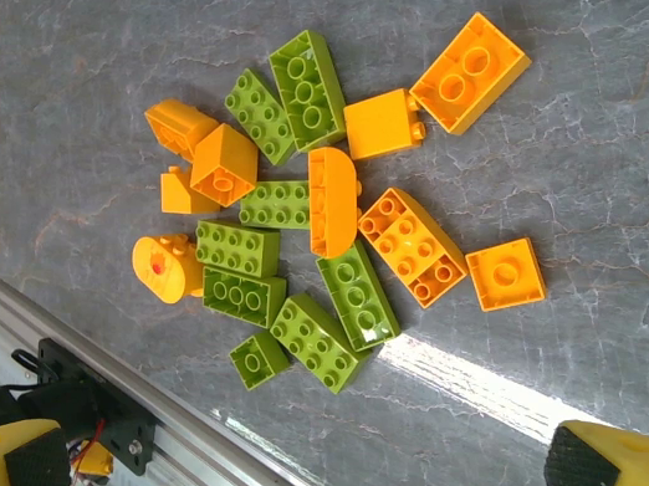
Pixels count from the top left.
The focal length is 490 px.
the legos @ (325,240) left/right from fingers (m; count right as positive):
0.011
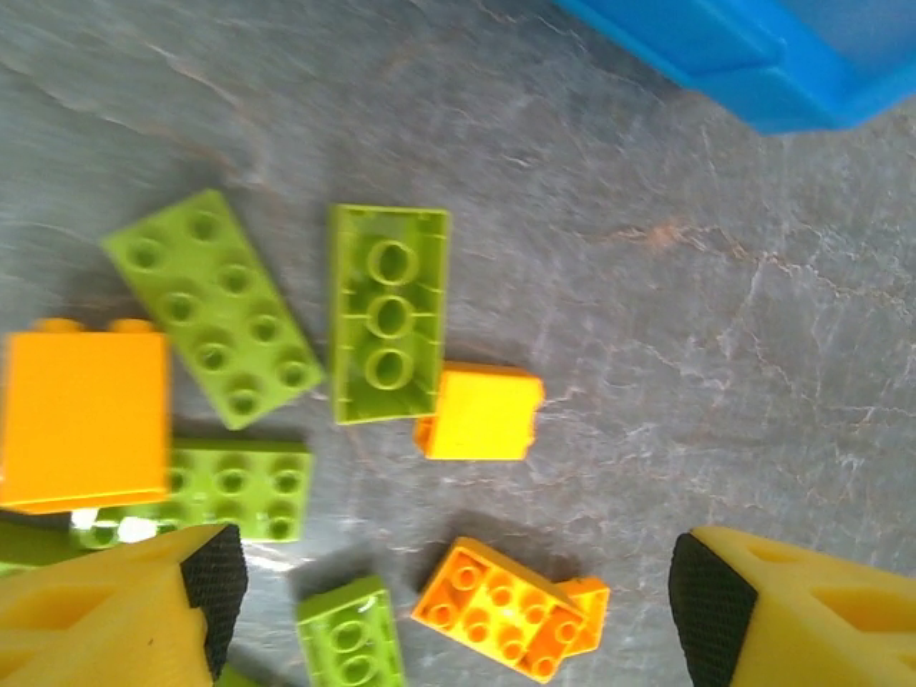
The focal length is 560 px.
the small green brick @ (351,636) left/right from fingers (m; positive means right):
-0.038
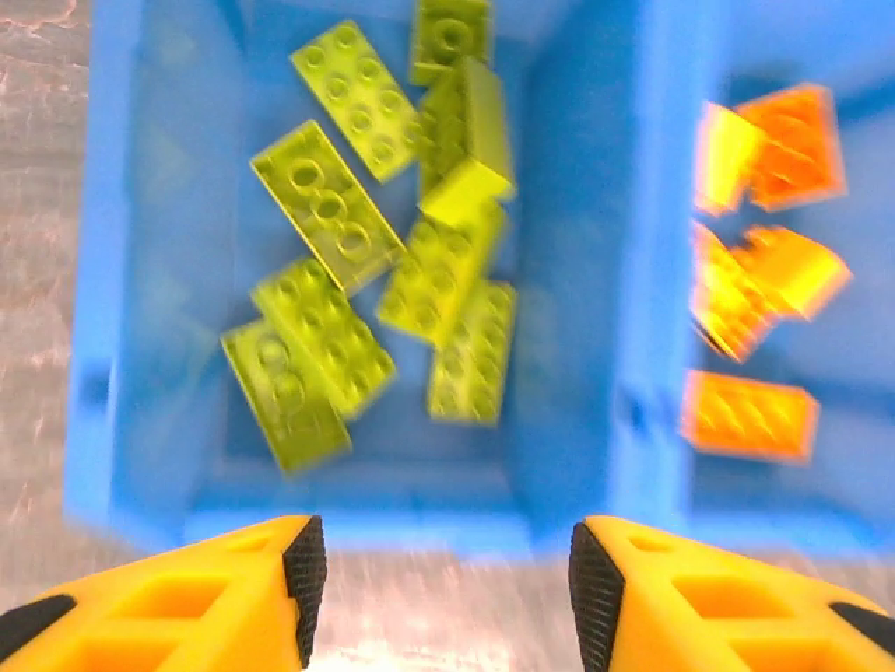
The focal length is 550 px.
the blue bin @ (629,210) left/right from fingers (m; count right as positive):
0.051
